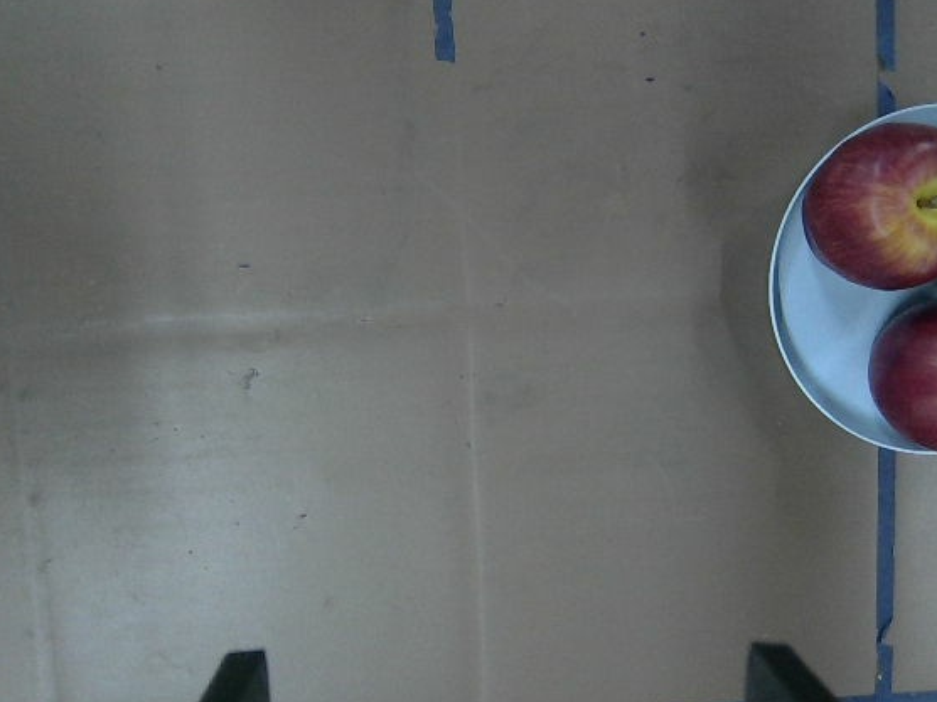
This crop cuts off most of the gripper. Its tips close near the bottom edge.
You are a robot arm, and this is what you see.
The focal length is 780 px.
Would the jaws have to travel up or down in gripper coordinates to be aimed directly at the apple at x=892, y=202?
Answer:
up
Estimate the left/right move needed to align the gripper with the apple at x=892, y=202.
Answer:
right 19.0 cm
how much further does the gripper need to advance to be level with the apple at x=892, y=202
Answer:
approximately 20.3 cm
